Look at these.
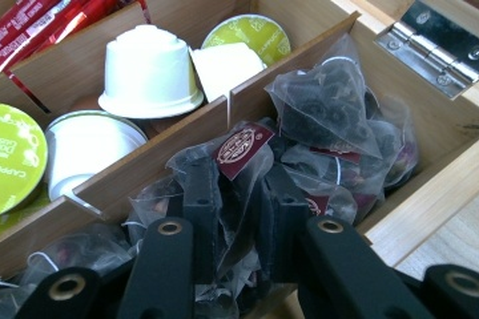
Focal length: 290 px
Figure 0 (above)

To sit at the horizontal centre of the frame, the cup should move right.
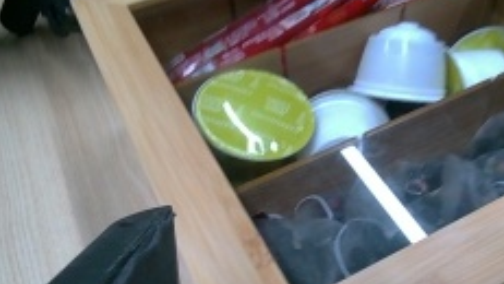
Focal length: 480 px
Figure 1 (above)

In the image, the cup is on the right.
